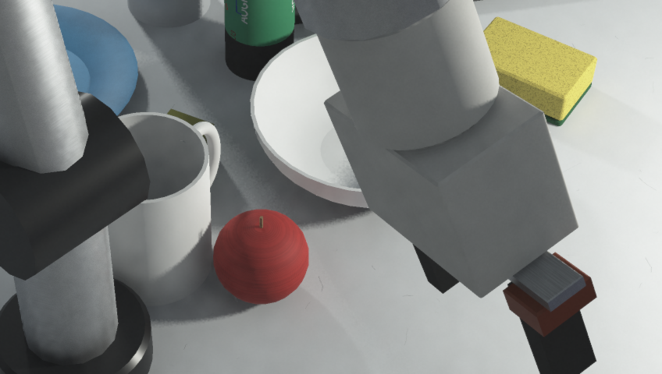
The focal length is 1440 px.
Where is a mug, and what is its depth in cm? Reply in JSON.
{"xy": [172, 225], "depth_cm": 101.7}
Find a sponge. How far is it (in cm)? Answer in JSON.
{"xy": [539, 68], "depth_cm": 122.4}
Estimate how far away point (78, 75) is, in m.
1.240
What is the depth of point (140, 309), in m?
1.026
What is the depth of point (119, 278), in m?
1.056
